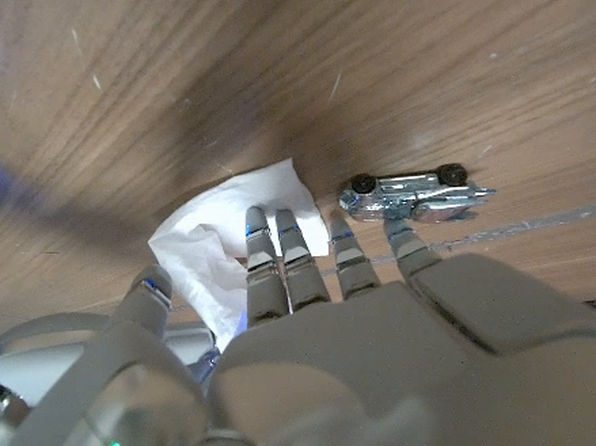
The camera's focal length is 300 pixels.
Q: how far past the point at column 65, row 143 is the tissue at column 220, row 244, depth-wise
Give it in inches.
A: The tissue at column 220, row 244 is 2.1 in farther back.
Q: So how far away from us is the silver toy car at column 417, row 194 in this picture (inches)?
A: 6.9 in, roughly.
Q: Distance, the silver toy car at column 417, row 194 to the tissue at column 220, row 244 (inches)?
A: Roughly 4.7 in.
